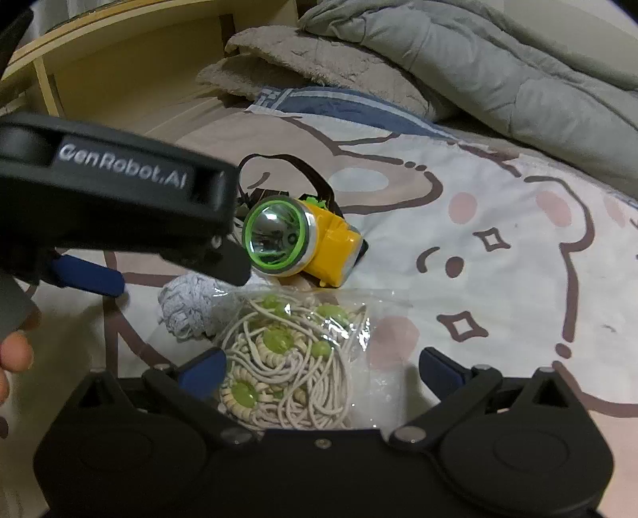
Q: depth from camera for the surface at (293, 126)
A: 383 mm.
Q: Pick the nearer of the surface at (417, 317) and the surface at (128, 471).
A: The surface at (128, 471).
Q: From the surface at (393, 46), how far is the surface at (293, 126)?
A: 234 mm.
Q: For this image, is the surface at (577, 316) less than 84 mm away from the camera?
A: No.
